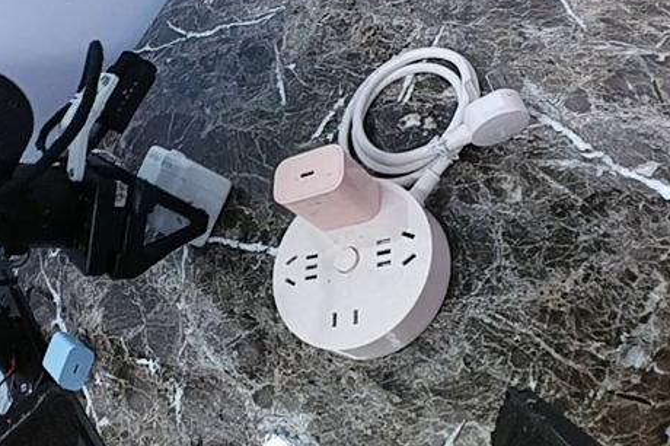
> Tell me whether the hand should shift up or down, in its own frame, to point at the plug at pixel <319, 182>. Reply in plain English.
Move down.
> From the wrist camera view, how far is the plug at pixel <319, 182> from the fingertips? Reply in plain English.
Estimated at 6.4in.
